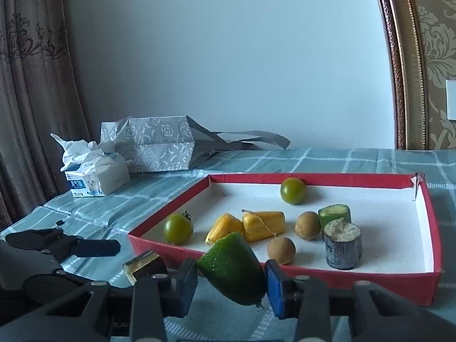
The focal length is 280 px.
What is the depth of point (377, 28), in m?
0.504
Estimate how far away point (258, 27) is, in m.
0.662
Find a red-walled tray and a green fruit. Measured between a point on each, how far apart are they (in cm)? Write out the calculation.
Red-walled tray: at (393, 212), depth ≈ 28.8 cm
Green fruit: at (230, 265), depth ≈ 12.3 cm
Difference across the image ≈ 19.2 cm
Depth difference = 28.8 − 12.3 = 16.5 cm
Total distance = √(difference across the image² + depth difference²) = √(19.2² + 16.5²) = 25.3 cm
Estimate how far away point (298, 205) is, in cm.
35.4
